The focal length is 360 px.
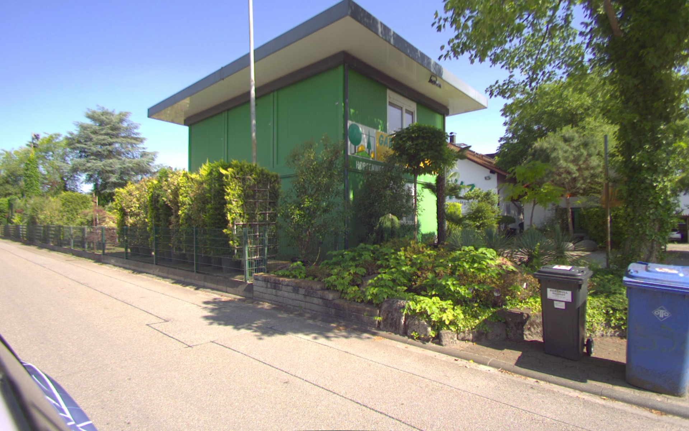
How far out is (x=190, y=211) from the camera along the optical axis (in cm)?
940

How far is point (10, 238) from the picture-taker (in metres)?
32.3

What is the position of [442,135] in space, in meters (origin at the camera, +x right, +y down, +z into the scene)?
(2.79, -2.06, 9.65)

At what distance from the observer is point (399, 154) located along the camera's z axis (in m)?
10.1

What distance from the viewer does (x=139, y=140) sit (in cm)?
5588

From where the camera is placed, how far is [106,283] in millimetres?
8985

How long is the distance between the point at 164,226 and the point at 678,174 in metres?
11.3

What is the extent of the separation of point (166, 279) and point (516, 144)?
2564cm

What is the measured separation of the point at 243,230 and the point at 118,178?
50.5m

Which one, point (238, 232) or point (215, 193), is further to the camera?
point (215, 193)

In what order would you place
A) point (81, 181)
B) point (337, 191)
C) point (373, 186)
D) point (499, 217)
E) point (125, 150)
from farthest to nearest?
point (81, 181) > point (125, 150) > point (499, 217) > point (373, 186) > point (337, 191)

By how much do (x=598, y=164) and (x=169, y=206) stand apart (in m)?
17.9

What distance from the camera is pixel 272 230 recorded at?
824 cm

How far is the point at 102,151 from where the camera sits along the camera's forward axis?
4866 cm

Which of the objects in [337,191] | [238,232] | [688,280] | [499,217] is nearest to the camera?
[688,280]

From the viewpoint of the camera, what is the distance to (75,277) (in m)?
10.3

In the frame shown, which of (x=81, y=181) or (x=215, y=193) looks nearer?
(x=215, y=193)

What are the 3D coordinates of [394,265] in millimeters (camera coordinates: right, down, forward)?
(937, 856, 6107)

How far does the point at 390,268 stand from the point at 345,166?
271cm

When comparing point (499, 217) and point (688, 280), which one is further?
point (499, 217)

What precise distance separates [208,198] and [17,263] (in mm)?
11083

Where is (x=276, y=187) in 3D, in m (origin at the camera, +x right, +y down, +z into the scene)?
(-1.46, -0.61, 8.35)

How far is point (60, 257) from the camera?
1661 cm
